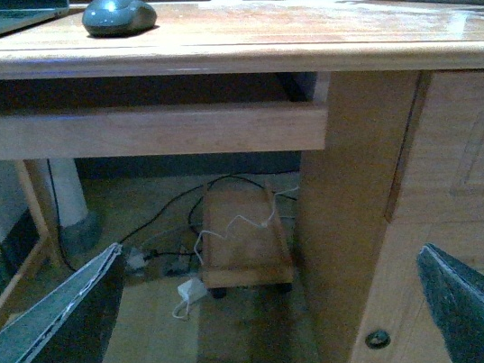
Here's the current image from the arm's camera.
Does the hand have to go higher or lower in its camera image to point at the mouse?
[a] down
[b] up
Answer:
[b] up
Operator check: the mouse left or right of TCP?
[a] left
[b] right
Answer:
[a] left
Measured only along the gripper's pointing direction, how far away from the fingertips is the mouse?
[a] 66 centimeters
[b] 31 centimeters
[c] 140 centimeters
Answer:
[b] 31 centimeters
